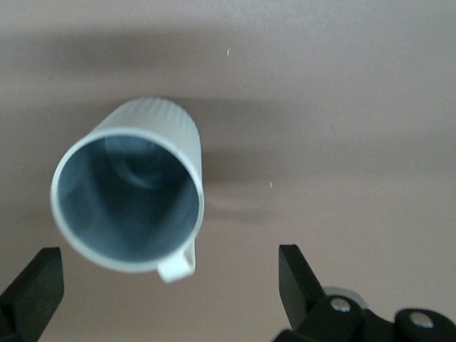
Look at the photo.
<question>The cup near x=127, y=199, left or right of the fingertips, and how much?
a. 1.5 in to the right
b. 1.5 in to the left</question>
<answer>b</answer>
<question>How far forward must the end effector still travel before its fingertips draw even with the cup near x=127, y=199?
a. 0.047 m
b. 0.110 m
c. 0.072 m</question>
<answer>b</answer>
